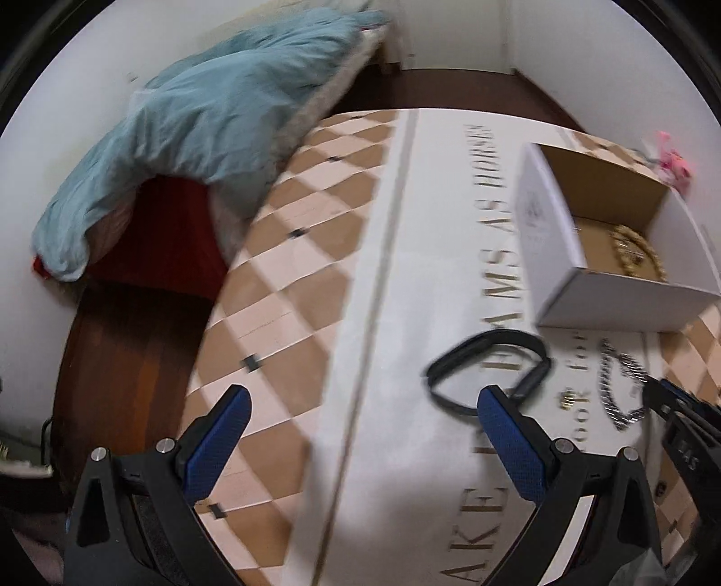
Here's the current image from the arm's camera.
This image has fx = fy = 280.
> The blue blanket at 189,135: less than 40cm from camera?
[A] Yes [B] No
[A]
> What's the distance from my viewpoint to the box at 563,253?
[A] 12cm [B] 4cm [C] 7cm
[A]
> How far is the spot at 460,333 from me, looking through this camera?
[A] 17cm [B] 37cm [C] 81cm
[A]
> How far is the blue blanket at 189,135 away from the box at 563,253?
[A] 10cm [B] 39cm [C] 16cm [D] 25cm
[B]
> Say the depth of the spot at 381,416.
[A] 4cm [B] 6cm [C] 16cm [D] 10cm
[C]
